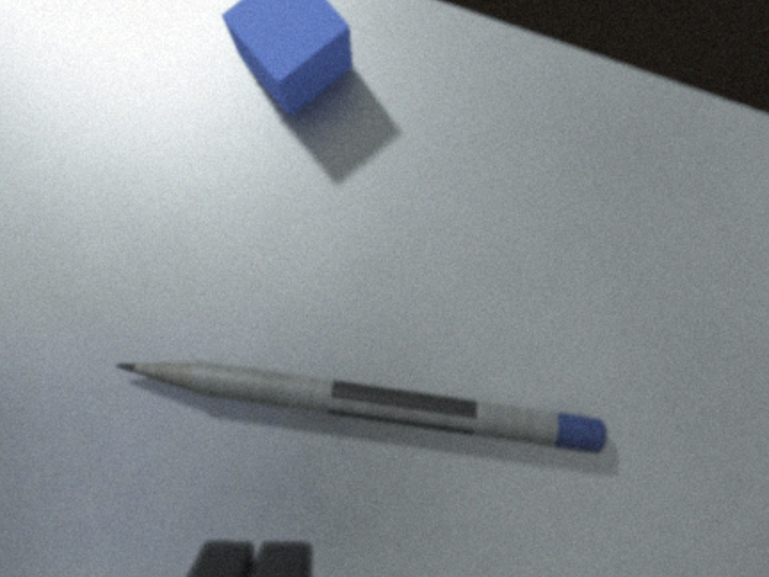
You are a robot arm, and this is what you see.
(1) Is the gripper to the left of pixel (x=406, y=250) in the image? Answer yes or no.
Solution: yes
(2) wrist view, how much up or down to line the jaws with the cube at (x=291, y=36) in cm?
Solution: up by 9.0 centimeters
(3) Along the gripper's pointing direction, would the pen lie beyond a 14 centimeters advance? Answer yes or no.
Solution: no
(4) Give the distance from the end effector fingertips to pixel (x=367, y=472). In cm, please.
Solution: roughly 8.7 centimeters
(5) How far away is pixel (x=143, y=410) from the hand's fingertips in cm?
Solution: roughly 9.8 centimeters
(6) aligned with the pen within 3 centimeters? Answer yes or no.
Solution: yes
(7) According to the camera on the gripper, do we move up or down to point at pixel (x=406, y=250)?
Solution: up
